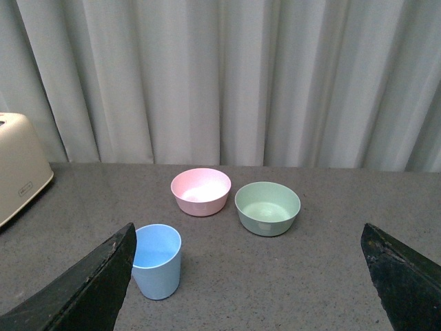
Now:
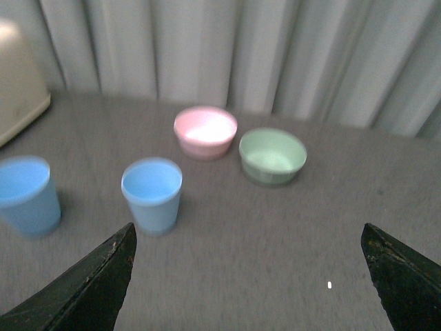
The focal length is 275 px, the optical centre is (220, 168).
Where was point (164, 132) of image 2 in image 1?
[162, 195]
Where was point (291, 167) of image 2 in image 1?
[287, 216]
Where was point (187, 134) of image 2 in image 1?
[184, 195]
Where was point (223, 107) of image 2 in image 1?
[217, 164]
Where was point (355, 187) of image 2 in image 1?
[354, 227]
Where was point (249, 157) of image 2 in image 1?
[245, 210]
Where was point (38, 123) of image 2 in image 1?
[41, 199]
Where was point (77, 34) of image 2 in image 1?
[77, 115]
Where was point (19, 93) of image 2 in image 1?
[24, 174]
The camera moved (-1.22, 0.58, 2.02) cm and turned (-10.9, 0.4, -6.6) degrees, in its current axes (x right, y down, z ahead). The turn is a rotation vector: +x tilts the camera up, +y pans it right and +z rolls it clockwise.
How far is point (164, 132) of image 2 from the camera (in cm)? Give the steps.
In image 1: (162, 195)
Lens distortion: small
Without the rotation = (162, 195) rotated by (10.9, -0.4, 6.6) degrees = (160, 136)
Disparity in x = 160 − 164 = -4 px, too small to triangulate
Estimated depth ≈ 57.8 cm
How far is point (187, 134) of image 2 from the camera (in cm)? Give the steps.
In image 1: (184, 195)
Lens distortion: small
Without the rotation = (184, 195) rotated by (10.9, -0.4, 6.6) degrees = (182, 138)
Disparity in x = 182 − 187 = -5 px, too small to triangulate
Estimated depth ≈ 56.4 cm
